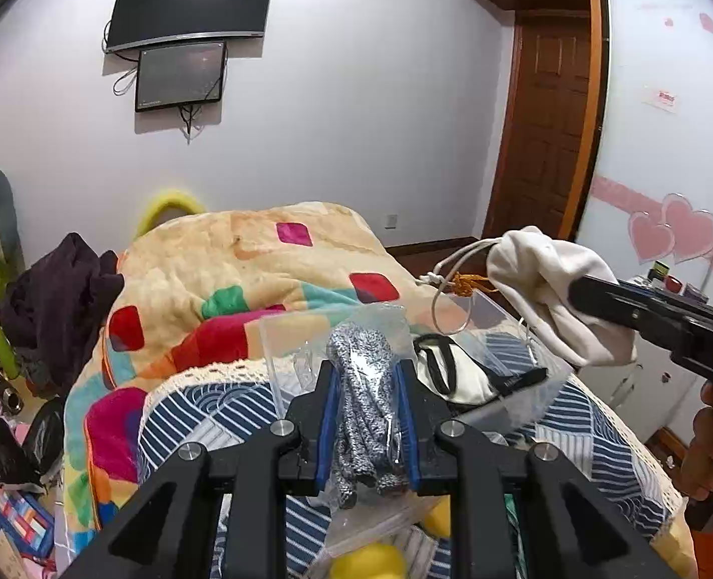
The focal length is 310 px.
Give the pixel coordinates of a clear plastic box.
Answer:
[494,339]

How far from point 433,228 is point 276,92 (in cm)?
142.6

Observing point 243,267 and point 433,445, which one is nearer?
point 433,445

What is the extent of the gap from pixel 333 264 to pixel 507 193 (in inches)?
73.49

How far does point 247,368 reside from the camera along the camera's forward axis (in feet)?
1.047

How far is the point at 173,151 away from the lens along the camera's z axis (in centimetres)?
110.7

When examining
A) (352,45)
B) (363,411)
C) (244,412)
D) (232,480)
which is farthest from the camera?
(352,45)

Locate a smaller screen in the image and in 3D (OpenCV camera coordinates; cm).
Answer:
[181, 76], at (-73.6, -88.0, 89.4)

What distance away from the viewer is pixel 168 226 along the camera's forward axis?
67.6cm

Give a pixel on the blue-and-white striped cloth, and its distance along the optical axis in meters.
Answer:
(228, 419), 0.248 meters

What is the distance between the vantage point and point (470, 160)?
2.005 meters

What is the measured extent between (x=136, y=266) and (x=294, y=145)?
106.9 centimetres

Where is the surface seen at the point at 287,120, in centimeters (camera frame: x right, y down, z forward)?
(-34.0, -81.6, 130.8)

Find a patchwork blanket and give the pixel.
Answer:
(248, 279)

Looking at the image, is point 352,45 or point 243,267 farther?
point 352,45

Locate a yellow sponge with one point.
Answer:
[368,573]

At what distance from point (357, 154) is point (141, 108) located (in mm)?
1143

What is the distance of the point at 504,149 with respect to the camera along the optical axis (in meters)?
1.919

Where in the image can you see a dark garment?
[57, 299]

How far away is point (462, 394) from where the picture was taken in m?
0.272

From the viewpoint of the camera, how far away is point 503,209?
206.3cm

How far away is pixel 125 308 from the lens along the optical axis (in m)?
0.480

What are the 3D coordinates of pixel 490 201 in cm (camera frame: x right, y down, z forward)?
(102.9, -68.8, 216.3)
